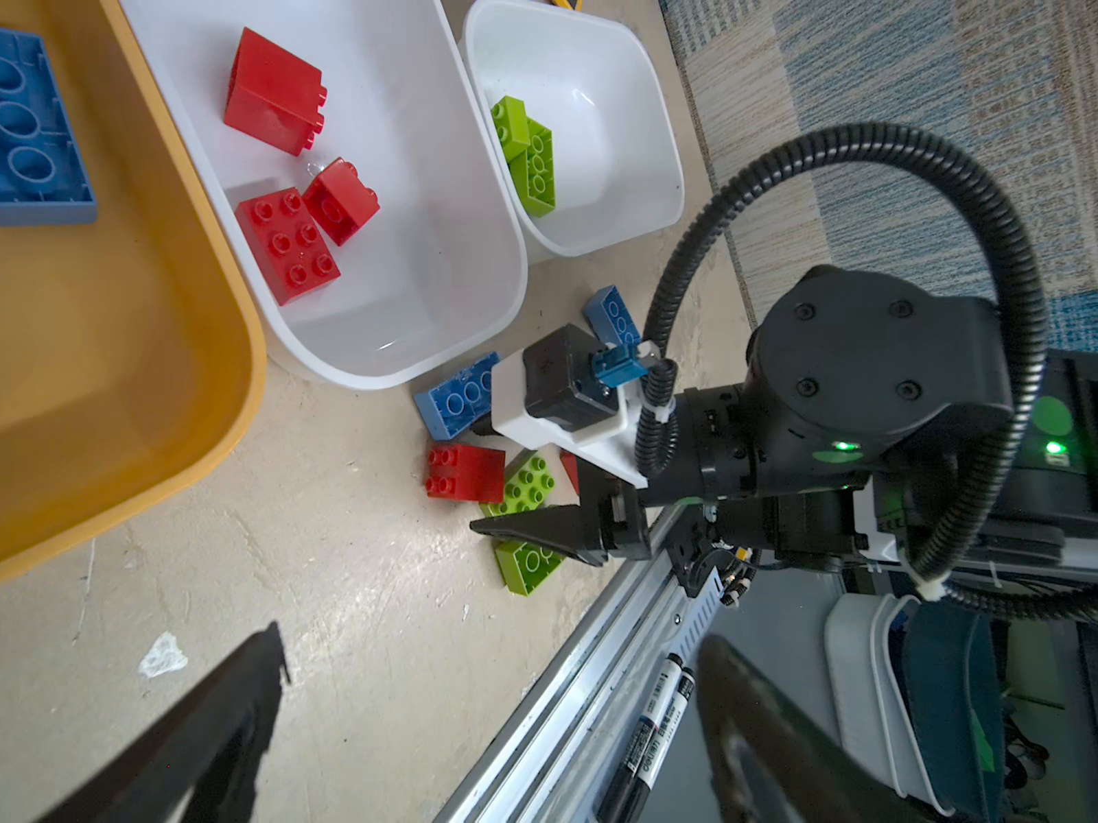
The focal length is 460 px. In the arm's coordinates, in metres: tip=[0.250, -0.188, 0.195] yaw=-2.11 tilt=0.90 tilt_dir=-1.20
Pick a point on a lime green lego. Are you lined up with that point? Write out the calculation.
Lime green lego: pixel (527, 564)
Spot straight below the gripper: (264, 566)
Offset right in the picture ≈ 0.166 m
Offset up in the picture ≈ -0.010 m
Picture right, in the arm's axes = (cos(yaw), sin(yaw)) = (cos(-2.11), sin(-2.11)) = (-0.513, -0.858)
Picture up, in the arm's axes = (-sin(yaw), cos(yaw)) = (0.858, -0.513)
Move = offset right × picture right + offset up × picture up = 0.166 × (-0.513, -0.858) + (-0.010) × (0.858, -0.513) = (-0.094, -0.137) m
Goal = tip + move = (0.250, -0.188) + (-0.094, -0.137) = (0.156, -0.325) m
Distance to move = √((-0.094)² + (-0.137)²) = 0.166 m
Lined up (within 0.02 m)? 0.166 ≥ 0.02, so no
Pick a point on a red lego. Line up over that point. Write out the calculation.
Red lego: pixel (276, 92)
Spot straight below the gripper: (264, 566)
Offset right in the picture ≈ -0.023 m, after correcting for the viewing angle (in raw pixels, the point is right of the landing spot)
Offset up in the picture ≈ 0.218 m
Picture right, in the arm's axes = (cos(yaw), sin(yaw)) = (cos(-2.11), sin(-2.11)) = (-0.513, -0.858)
Picture up, in the arm's axes = (-sin(yaw), cos(yaw)) = (0.858, -0.513)
Move = offset right × picture right + offset up × picture up = -0.023 × (-0.513, -0.858) + 0.218 × (0.858, -0.513) = (0.199, -0.092) m
Goal = tip + move = (0.250, -0.188) + (0.199, -0.092) = (0.449, -0.280) m
Distance to move = √(0.199² + (-0.092)²) = 0.219 m
Lined up to begin with (within 0.02 m)? 0.219 ≥ 0.02, so no
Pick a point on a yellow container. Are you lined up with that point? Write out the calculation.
Yellow container: pixel (60, 352)
Spot straight below the gripper: (264, 566)
Offset right in the picture ≈ -0.088 m
Offset up in the picture ≈ 0.087 m
Picture right, in the arm's axes = (cos(yaw), sin(yaw)) = (cos(-2.11), sin(-2.11)) = (-0.513, -0.858)
Picture up, in the arm's axes = (-sin(yaw), cos(yaw)) = (0.858, -0.513)
Move = offset right × picture right + offset up × picture up = -0.088 × (-0.513, -0.858) + 0.087 × (0.858, -0.513) = (0.120, 0.031) m
Goal = tip + move = (0.250, -0.188) + (0.120, 0.031) = (0.370, -0.157) m
Distance to move = √(0.120² + 0.031²) = 0.124 m
Lined up (within 0.02 m)? 0.124 ≥ 0.02, so no
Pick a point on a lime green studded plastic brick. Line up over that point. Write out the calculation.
Lime green studded plastic brick: pixel (509, 110)
Spot straight below the gripper: (264, 566)
Offset right in the picture ≈ 0.131 m
Offset up in the picture ≈ 0.293 m
Picture right, in the arm's axes = (cos(yaw), sin(yaw)) = (cos(-2.11), sin(-2.11)) = (-0.513, -0.858)
Picture up, in the arm's axes = (-sin(yaw), cos(yaw)) = (0.858, -0.513)
Move = offset right × picture right + offset up × picture up = 0.131 × (-0.513, -0.858) + 0.293 × (0.858, -0.513) = (0.184, -0.263) m
Goal = tip + move = (0.250, -0.188) + (0.184, -0.263) = (0.434, -0.451) m
Distance to move = √(0.184² + (-0.263)²) = 0.321 m
Lined up to begin with (within 0.02 m)? 0.321 ≥ 0.02, so no
